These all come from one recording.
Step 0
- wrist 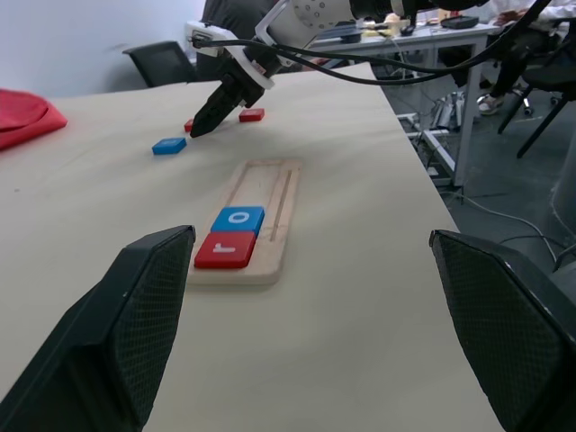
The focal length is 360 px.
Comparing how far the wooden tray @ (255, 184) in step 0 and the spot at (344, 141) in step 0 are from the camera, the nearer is the wooden tray @ (255, 184) in step 0.
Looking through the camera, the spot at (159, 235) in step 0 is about 9.0 centimetres away.
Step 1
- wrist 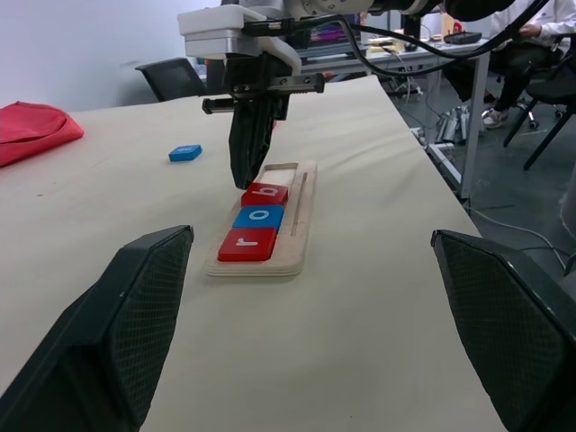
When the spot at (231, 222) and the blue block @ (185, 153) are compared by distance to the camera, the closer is the spot at (231, 222).
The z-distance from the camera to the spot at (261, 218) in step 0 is 24.3 centimetres.
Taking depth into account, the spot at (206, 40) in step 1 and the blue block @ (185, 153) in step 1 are 21.6 centimetres apart.
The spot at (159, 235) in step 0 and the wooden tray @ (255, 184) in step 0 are 22.3 centimetres apart.
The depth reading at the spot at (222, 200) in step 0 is 28.4 centimetres.
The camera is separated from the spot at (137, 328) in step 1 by 6.6 centimetres.
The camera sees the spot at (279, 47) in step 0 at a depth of 39.6 centimetres.
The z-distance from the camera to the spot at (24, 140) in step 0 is 54.6 centimetres.
